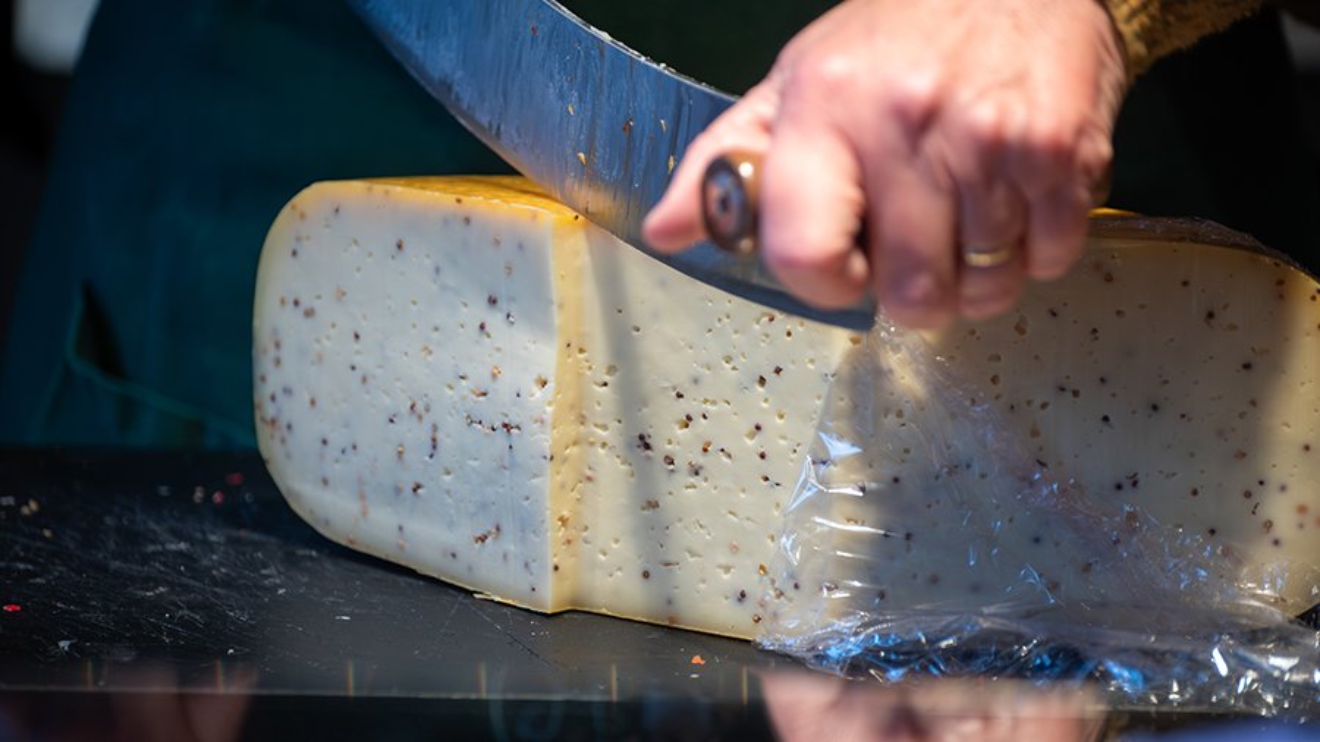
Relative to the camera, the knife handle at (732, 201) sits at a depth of 0.623 meters.
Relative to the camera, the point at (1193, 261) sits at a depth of 0.767 meters.
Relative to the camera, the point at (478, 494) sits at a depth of 0.847 meters.
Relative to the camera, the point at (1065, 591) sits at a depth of 0.782 meters.
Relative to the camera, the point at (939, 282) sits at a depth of 0.630 meters.
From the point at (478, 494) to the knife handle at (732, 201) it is 0.256 meters.
